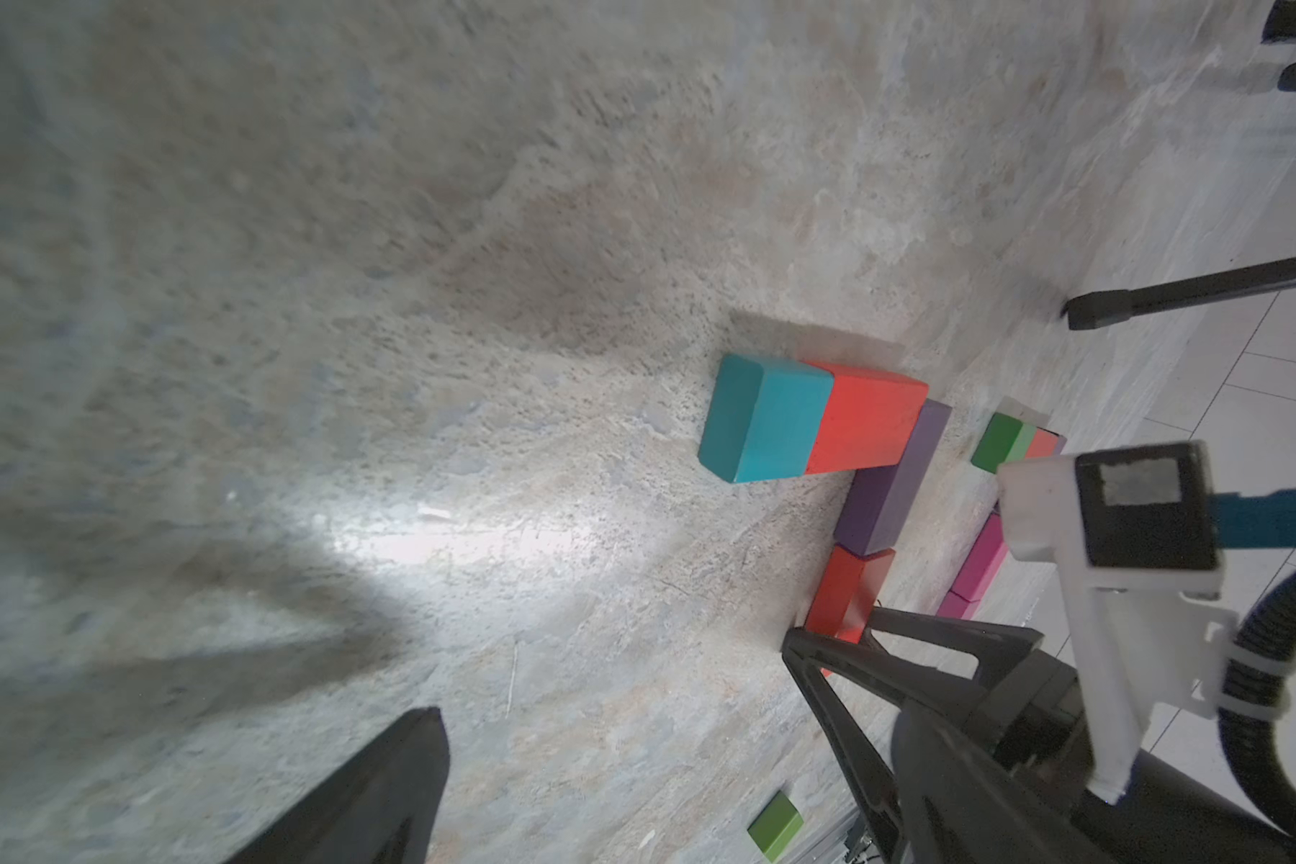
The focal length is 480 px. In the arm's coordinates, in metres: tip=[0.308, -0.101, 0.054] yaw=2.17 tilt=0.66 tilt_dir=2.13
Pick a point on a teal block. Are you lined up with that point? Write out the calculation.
Teal block: pixel (762, 420)
Spot straight below the gripper: (571, 599)
Gap right in the image ≈ 0.049 m
Gap up in the image ≈ 0.039 m
Image right, in the arm's axes = (cos(yaw), sin(yaw)) = (cos(2.17), sin(2.17)) = (-0.564, 0.826)
Image up, in the arm's axes = (-sin(yaw), cos(yaw)) = (-0.826, -0.564)
Move = gap right * image right + gap up * image up = 0.049 * (-0.564, 0.826) + 0.039 * (-0.826, -0.564) = (-0.060, 0.018) m
Goal = tip + move = (0.308, -0.101) + (-0.060, 0.018) = (0.248, -0.083) m
Length of the move = sqrt((-0.060)^2 + 0.018^2) = 0.063 m
Lined up (within 0.02 m)? 0.063 >= 0.02, so no
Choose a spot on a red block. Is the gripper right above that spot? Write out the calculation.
Red block: pixel (867, 427)
Spot straight below the gripper: (571, 599)
Gap right in the image ≈ 0.098 m
Gap up in the image ≈ 0.024 m
Image right, in the arm's axes = (cos(yaw), sin(yaw)) = (cos(2.17), sin(2.17)) = (-0.564, 0.826)
Image up, in the arm's axes = (-sin(yaw), cos(yaw)) = (-0.826, -0.564)
Move = gap right * image right + gap up * image up = 0.098 * (-0.564, 0.826) + 0.024 * (-0.826, -0.564) = (-0.075, 0.067) m
Goal = tip + move = (0.308, -0.101) + (-0.075, 0.067) = (0.233, -0.034) m
Length of the move = sqrt((-0.075)^2 + 0.067^2) = 0.101 m
Lined up (within 0.02 m)? 0.101 >= 0.02, so no
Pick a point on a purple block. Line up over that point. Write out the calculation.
Purple block: pixel (890, 487)
Spot straight below the gripper: (571, 599)
Gap right in the image ≈ 0.123 m
Gap up in the image ≈ -0.006 m (as if seen from straight overhead; perspective puts the point's pixel above the landing spot)
Image right, in the arm's axes = (cos(yaw), sin(yaw)) = (cos(2.17), sin(2.17)) = (-0.564, 0.826)
Image up, in the arm's axes = (-sin(yaw), cos(yaw)) = (-0.826, -0.564)
Move = gap right * image right + gap up * image up = 0.123 * (-0.564, 0.826) + (-0.006) * (-0.826, -0.564) = (-0.064, 0.105) m
Goal = tip + move = (0.308, -0.101) + (-0.064, 0.105) = (0.244, 0.004) m
Length of the move = sqrt((-0.064)^2 + 0.105^2) = 0.123 m
Already lined up (within 0.02 m)? 0.123 >= 0.02, so no
